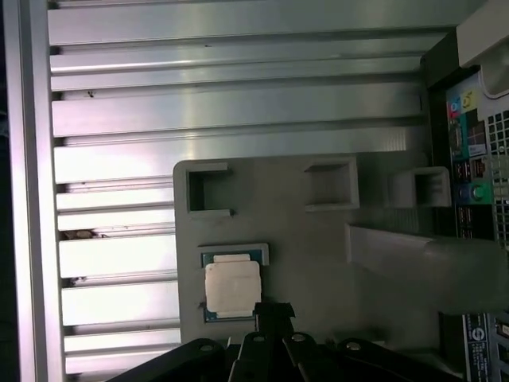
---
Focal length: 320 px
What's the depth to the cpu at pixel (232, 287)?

That's 245 millimeters.

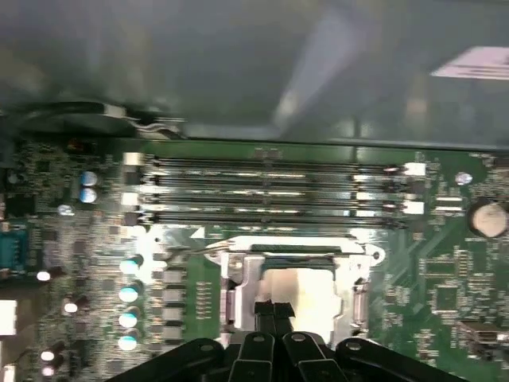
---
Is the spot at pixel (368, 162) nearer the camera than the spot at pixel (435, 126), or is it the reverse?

That would be the spot at pixel (435, 126).

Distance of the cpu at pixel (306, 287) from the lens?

That's 176 millimeters.

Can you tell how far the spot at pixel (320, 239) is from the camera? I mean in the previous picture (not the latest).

About 263 millimeters.

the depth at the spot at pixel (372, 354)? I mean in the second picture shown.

Roughly 104 millimeters from the viewpoint.

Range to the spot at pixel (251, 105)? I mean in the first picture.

It's about 271 millimeters away.

